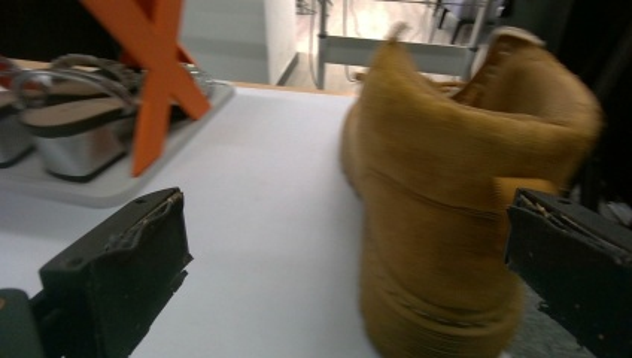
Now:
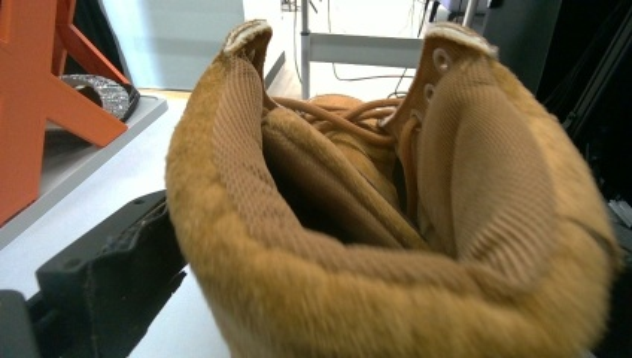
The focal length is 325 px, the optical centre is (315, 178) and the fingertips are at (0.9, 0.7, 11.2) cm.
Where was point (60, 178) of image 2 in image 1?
[170, 142]
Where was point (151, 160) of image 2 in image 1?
[235, 132]
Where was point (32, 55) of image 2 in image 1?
[169, 46]
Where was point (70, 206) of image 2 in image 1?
[181, 164]
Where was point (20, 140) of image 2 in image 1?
[157, 110]
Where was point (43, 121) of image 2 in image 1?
[170, 96]
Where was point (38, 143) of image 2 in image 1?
[165, 113]
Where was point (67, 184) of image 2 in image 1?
[175, 147]
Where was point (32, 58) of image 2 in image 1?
[169, 48]
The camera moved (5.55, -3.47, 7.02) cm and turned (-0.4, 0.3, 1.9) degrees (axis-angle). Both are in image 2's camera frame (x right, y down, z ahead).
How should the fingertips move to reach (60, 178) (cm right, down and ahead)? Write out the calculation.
Same point in image 1: (170, 142)
Lens distortion: small
Without the rotation = (170, 142) rotated by (0.4, -0.3, -1.9) degrees = (167, 144)
Shift in x = 167 - 60 = 107 px
Pixels from centre = 167 - 315 = -148 px
Depth = (focal length · move right - pixels from centre · move ahead) / shift = (325 · 5.55 - (-148) · 7.02) / 107 = (1803.75 - (-1038.96)) / 107 = 2842.71 / 107 = 26.6 cm
Right of the camera ≈ -21.1 cm
Down from the camera ≈ 0.0 cm
From the fingertips = (right, down, depth) - fingertips = (-21.1, 0.0, 26.6) - (0.9, 0.7, 11.2) = (-22.0, -0.7, 15.4) cm
Is that point where the fingertips would close? no
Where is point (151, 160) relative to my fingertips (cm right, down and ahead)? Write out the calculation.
Same point in image 1: (235, 132)
Lens distortion: small
Without the rotation = (235, 132) rotated by (0.4, -0.3, -1.9) degrees = (232, 132)
Shift in x = 232 - 151 = 81 px
Pixels from centre = 232 - 315 = -83 px
Depth = (focal length · move right - pixels from centre · move ahead) / shift = (325 · 5.55 - (-83) · 7.02) / 81 = (1803.75 - (-582.66)) / 81 = 2386.41 / 81 = 29.5 cm
Right of the camera = (x - centre x) · depth / focal length = (151 - 315) · 29.5 / 325 = -14.9 cm
Down from the camera = (y - centre y) · depth / focal length = (160 - 178) · 29.5 / 325 = -1.6 cm
From the fingertips = (right, down, depth) - fingertips = (-14.9, -1.6, 29.5) - (0.9, 0.7, 11.2) = (-15.8, -2.3, 18.3) cm
Is that point where the fingertips would close? no
